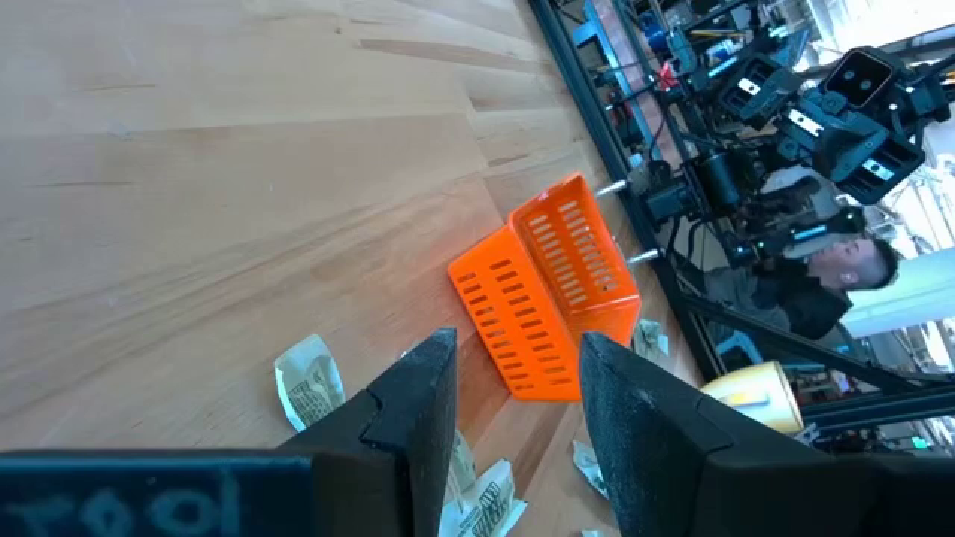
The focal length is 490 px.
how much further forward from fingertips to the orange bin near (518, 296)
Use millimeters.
134 millimeters
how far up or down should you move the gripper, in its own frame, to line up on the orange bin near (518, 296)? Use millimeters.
down 41 millimeters
